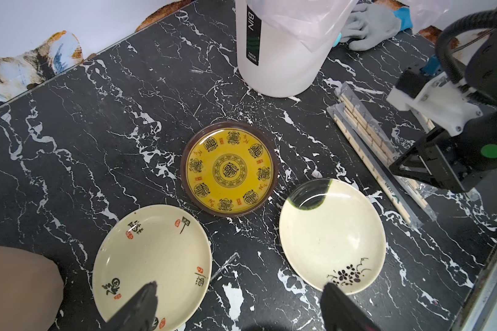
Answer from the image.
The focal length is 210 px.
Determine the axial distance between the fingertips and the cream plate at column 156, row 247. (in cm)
14.8 cm in the pointing direction.
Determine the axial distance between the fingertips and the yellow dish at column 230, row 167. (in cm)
23.5 cm in the pointing direction.
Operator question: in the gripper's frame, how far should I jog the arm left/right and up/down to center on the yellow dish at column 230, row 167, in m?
The alignment correction needed for the yellow dish at column 230, row 167 in the gripper frame is 0.017 m to the left and 0.043 m down.
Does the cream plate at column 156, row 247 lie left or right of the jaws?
The cream plate at column 156, row 247? left.
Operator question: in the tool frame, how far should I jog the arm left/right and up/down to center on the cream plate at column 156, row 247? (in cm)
The gripper should go 11.5 cm to the left and 11.6 cm down.
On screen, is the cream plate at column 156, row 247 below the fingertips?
No.
